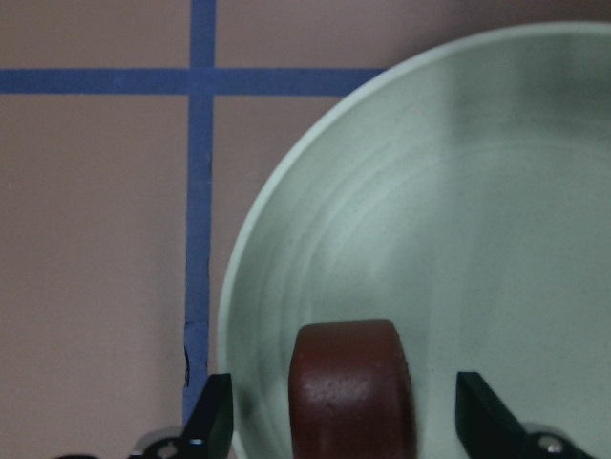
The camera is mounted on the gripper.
depth reading for the point at (34, 152) - 7 in
the point at (238, 52) → the point at (517, 224) length - 5 in
camera-to-point at (238, 52) distance - 6 in
camera range to the point at (79, 84) - 7 in
the point at (433, 32) z distance from camera - 6 in
the point at (550, 165) camera distance - 6 in
